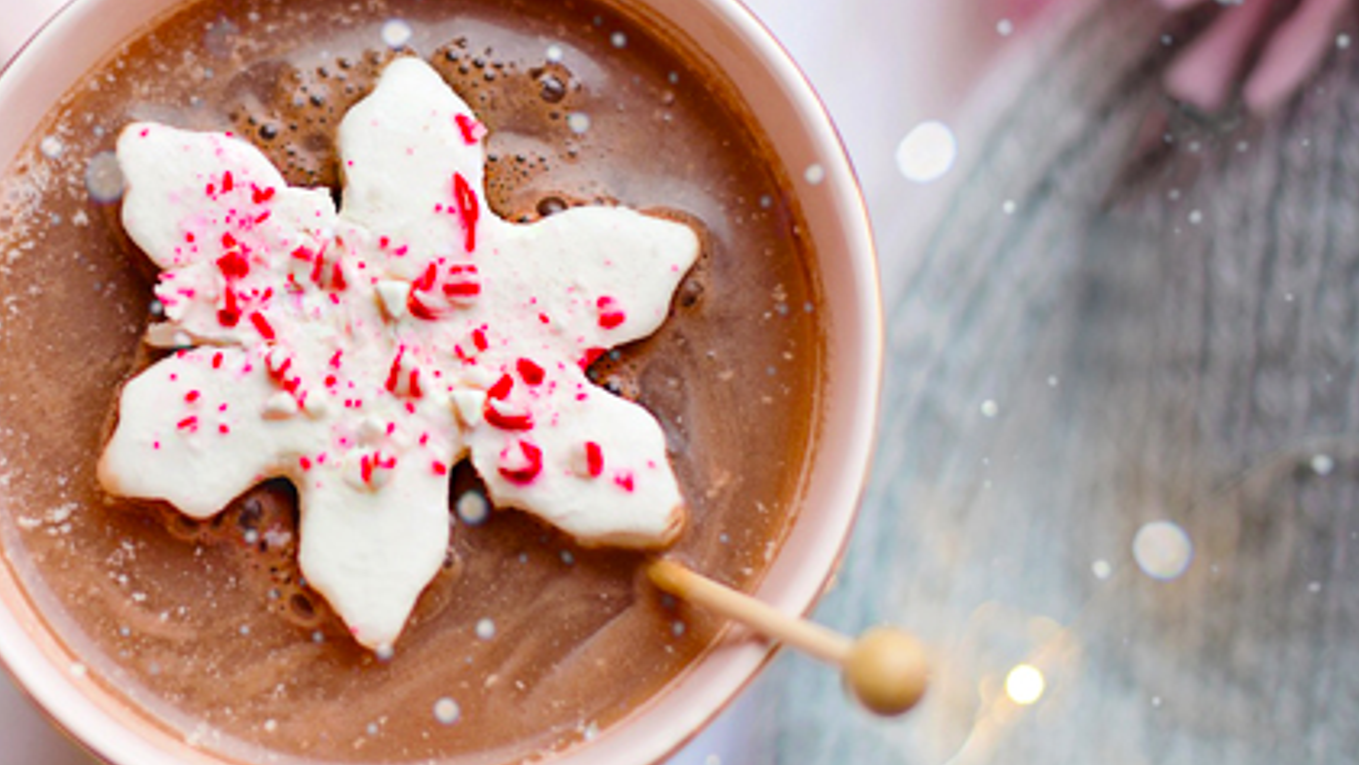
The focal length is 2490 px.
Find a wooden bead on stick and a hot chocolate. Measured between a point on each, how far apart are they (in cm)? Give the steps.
Wooden bead on stick: pixel (860, 660), depth ~ 21.0 cm
Hot chocolate: pixel (505, 563), depth ~ 23.0 cm
Offset across the image ~ 3.0 cm
Depth offset = 23.0 - 21.0 = 2.0 cm
Straight-line distance = sqrt(offset across the image**2 + depth offset**2) = sqrt(3.0**2 + 2.0**2) = 3.6 cm
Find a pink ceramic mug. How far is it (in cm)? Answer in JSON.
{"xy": [72, 24], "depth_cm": 23.0}
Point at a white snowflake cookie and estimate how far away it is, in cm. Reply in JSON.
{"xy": [392, 346], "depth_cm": 22.4}
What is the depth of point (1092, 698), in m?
0.275
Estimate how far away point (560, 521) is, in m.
0.224
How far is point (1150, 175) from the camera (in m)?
0.279
